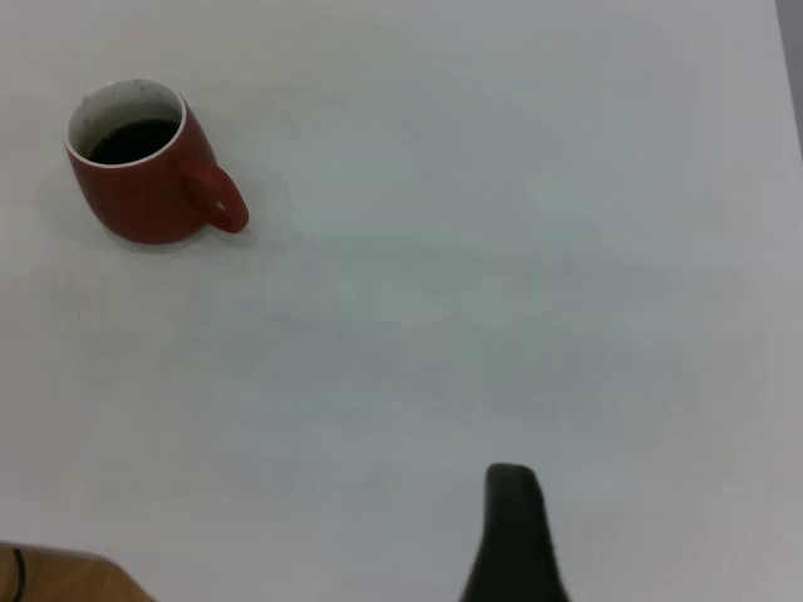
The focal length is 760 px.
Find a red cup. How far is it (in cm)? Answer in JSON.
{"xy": [154, 200], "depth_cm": 53.0}
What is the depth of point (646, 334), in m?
0.549
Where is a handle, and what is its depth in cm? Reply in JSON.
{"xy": [210, 184], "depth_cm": 52.9}
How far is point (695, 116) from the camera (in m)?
0.649
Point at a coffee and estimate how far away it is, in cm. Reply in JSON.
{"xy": [134, 141], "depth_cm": 56.0}
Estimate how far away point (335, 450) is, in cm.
50.5
